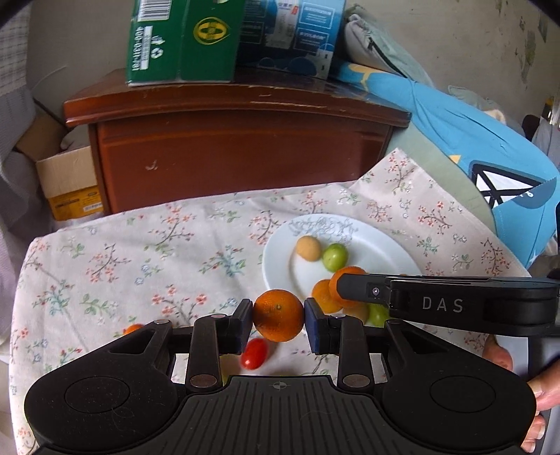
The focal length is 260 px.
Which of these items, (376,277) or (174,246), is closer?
(376,277)

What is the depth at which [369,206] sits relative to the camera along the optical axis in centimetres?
41.6

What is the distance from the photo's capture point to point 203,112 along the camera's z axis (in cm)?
25.8

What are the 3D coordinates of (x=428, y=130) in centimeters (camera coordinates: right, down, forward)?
(24.2, -18.3, 35.1)

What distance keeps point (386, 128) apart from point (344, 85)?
0.475ft

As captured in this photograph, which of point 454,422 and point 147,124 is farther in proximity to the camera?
point 147,124

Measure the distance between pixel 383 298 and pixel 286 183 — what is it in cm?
27.7

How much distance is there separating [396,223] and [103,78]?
551 millimetres

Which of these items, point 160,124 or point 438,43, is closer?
point 160,124

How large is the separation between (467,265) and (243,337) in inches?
14.37

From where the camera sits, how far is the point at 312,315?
12.1 centimetres

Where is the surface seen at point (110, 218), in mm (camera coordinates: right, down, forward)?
(-222, -31, 287)

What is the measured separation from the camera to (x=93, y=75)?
419mm

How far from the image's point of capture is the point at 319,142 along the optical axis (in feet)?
1.18

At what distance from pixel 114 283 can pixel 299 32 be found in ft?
1.76

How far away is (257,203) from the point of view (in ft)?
1.16

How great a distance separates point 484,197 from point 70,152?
635 mm

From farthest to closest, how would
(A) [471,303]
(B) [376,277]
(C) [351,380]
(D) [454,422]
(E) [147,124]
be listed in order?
(E) [147,124] → (B) [376,277] → (A) [471,303] → (C) [351,380] → (D) [454,422]

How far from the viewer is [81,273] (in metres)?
0.23

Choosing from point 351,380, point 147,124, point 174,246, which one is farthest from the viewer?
point 174,246

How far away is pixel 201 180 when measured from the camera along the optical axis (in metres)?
0.32

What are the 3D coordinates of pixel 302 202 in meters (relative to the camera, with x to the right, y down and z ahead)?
(0.033, -0.061, 0.396)

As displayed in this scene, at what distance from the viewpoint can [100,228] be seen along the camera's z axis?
0.906ft
